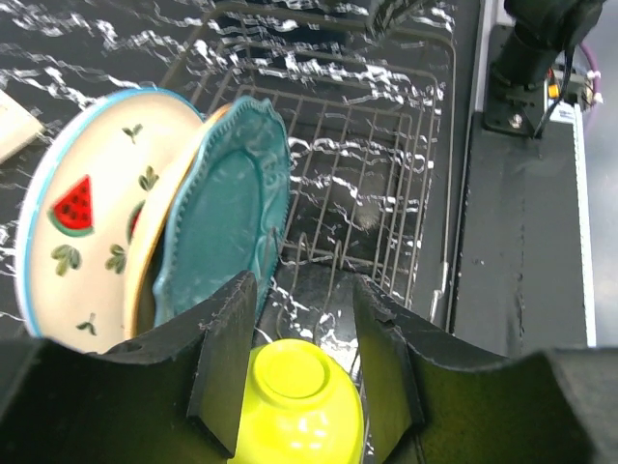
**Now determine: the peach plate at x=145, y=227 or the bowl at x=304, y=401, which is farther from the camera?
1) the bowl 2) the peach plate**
1)

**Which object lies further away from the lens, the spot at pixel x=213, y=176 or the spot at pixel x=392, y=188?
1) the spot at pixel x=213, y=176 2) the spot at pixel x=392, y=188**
2)

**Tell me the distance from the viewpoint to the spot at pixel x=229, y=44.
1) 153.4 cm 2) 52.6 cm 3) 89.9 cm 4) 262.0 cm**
2)

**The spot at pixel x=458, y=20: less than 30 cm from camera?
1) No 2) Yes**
1)

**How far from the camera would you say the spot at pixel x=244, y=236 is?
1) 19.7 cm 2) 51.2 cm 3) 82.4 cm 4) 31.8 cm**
4)

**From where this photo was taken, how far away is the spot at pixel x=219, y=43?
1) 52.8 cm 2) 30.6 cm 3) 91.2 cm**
1)

